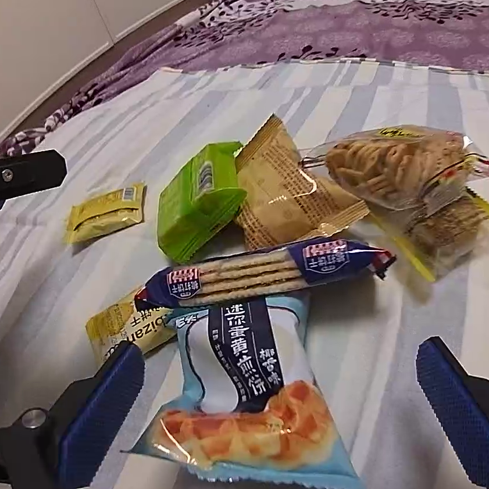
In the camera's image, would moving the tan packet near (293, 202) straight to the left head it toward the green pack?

yes

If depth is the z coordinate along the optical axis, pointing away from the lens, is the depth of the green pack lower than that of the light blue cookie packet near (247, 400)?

no

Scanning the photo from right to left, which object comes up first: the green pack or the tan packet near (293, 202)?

the tan packet

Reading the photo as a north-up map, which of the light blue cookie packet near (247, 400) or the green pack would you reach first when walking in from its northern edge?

the green pack

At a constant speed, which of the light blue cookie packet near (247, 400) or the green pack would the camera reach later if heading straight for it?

the green pack

